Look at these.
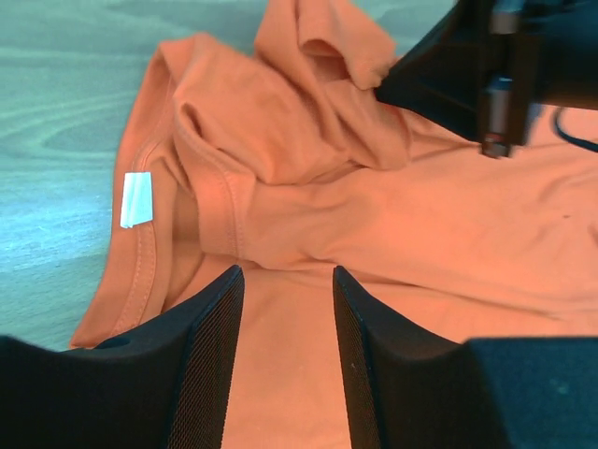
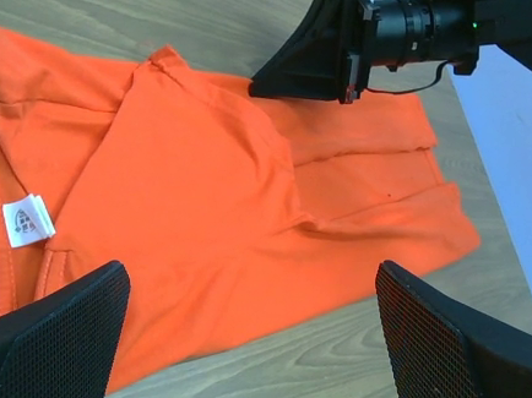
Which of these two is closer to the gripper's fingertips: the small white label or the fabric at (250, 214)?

The small white label

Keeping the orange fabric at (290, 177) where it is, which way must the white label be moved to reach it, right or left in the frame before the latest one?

Right

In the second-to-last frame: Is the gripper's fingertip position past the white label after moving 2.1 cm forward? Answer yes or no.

No

